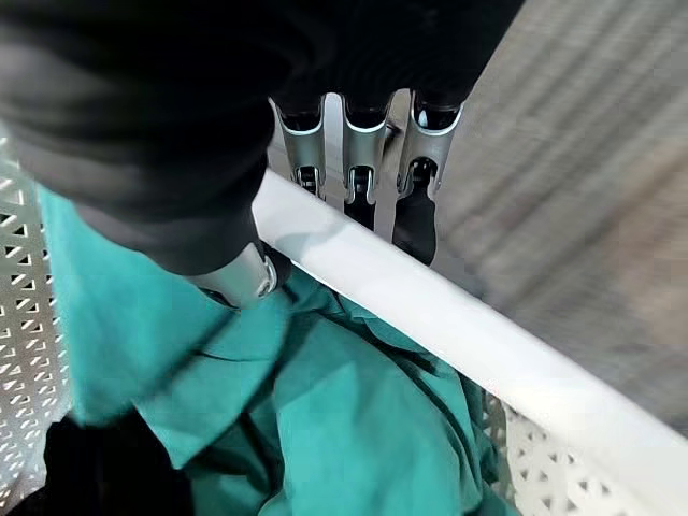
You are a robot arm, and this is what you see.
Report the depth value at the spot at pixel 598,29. 25.9in
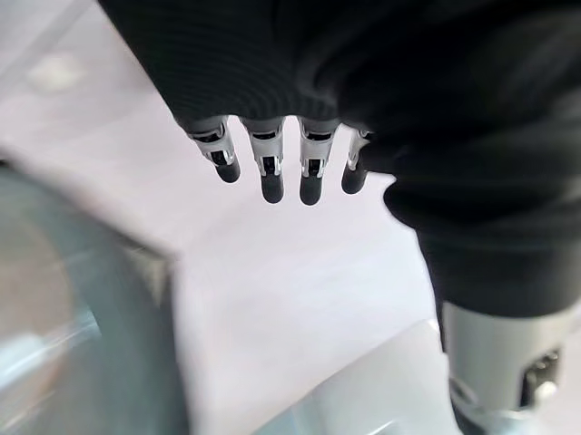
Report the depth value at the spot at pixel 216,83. 2.4in
